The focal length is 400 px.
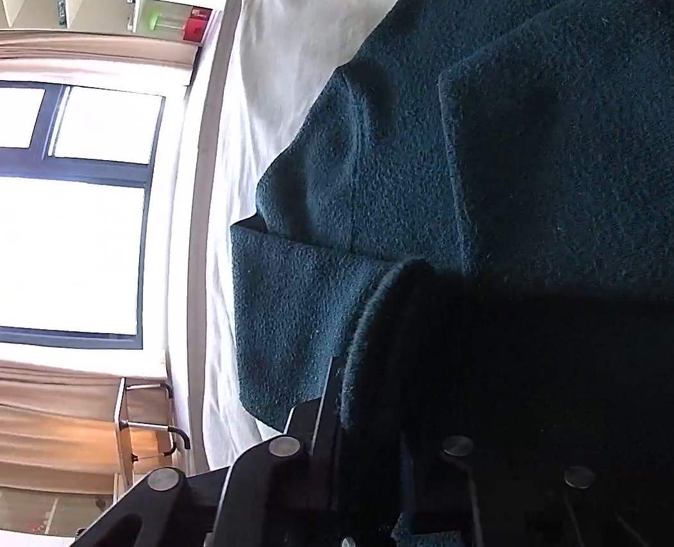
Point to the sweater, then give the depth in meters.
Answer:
[637, 144], 0.084 meters

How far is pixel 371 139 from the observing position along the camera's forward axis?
199 mm

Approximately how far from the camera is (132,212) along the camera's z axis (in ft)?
6.929

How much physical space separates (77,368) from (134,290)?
0.585 metres

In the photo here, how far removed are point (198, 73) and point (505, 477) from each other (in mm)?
2112

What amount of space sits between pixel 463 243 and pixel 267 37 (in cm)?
42.6

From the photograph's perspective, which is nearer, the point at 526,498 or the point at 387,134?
the point at 526,498

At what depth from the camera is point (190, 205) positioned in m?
1.318

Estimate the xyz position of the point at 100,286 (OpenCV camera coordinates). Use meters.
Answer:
(-1.376, 0.081, 2.004)

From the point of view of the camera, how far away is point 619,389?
87mm

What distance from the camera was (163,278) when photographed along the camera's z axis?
2.072m

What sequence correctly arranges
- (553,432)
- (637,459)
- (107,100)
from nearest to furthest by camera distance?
(637,459) → (553,432) → (107,100)

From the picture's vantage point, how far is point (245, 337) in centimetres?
27.4

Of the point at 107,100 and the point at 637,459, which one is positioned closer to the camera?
the point at 637,459

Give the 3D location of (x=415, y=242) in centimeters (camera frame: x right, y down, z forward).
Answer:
(3.4, -1.3, 16.9)

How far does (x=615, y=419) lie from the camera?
3.41 inches

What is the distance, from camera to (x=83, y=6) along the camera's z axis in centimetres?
157.9

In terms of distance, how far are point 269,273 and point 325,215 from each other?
5.8cm
